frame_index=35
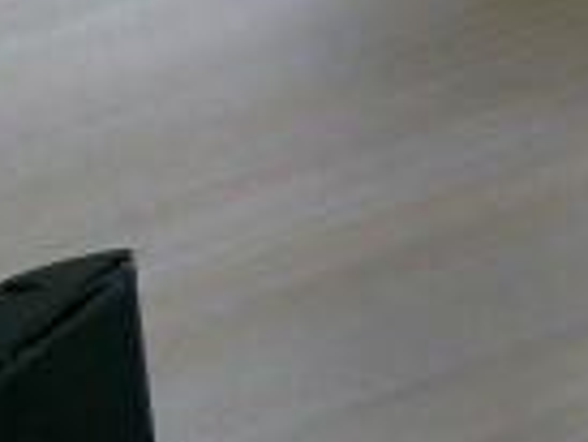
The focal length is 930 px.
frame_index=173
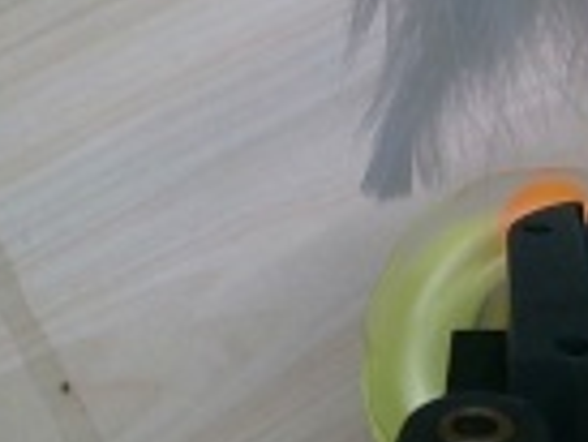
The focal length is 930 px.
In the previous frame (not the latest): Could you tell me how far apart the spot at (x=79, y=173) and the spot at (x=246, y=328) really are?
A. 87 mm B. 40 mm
B

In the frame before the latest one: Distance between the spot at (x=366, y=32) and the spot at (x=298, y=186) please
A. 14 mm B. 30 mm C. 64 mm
B

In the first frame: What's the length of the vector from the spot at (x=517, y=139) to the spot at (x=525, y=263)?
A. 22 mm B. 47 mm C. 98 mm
A

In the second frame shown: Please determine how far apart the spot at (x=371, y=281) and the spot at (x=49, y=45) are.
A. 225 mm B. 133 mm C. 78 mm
B

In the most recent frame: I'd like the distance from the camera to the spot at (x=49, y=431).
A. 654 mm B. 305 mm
B

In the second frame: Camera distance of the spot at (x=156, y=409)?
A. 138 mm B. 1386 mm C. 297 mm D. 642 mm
C

